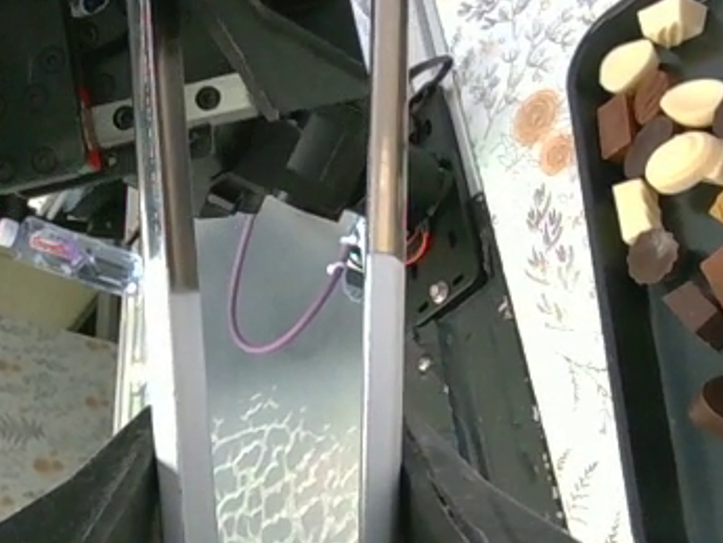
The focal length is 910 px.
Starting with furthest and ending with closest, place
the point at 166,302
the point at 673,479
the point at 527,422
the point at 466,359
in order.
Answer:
the point at 466,359, the point at 527,422, the point at 673,479, the point at 166,302

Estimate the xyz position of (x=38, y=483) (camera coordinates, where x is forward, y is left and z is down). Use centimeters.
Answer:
(219.3, 81.2, 53.1)

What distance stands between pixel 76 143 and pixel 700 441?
0.345 m

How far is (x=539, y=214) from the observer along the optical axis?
585 mm

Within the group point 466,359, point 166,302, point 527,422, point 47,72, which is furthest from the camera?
point 466,359

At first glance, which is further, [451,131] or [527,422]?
[451,131]

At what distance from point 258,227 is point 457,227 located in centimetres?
31.4

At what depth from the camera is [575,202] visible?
562 millimetres

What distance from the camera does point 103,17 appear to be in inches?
8.42

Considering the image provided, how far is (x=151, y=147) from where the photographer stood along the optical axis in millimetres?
126

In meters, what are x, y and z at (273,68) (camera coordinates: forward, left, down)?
(0.175, 0.017, -0.039)

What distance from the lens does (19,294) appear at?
8.354 ft

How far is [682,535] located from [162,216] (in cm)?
37.5

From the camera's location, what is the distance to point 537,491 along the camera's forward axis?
0.509 meters

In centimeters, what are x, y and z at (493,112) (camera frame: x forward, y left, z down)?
(65.7, -9.1, -11.2)

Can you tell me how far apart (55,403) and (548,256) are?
2065 millimetres

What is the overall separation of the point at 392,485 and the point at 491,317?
48.3cm

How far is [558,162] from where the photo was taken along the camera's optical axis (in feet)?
1.925

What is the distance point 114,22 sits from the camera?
0.704ft

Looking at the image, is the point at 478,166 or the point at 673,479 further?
the point at 478,166

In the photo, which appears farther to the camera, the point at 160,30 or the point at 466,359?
the point at 466,359

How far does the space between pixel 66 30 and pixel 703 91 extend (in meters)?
0.378

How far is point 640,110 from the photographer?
1.717 ft
